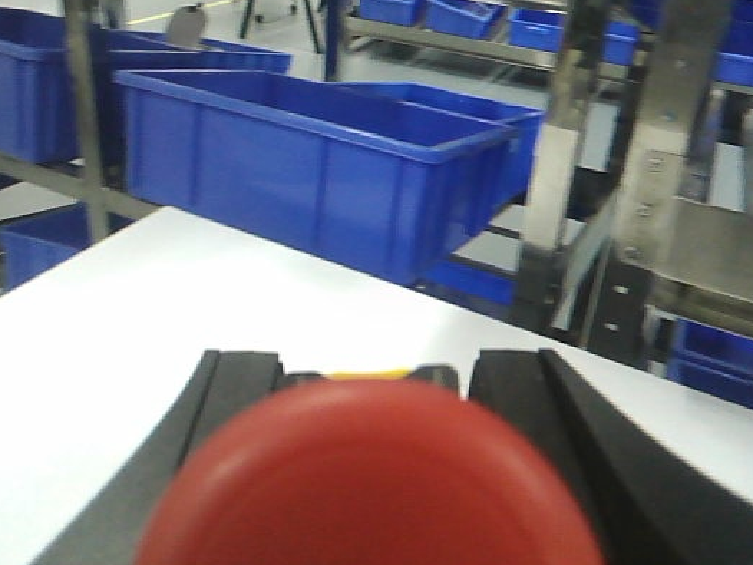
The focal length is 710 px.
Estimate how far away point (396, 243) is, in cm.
83.3
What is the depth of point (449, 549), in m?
0.066
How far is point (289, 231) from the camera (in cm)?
89.4
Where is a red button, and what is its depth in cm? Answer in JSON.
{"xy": [369, 502], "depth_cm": 6.8}
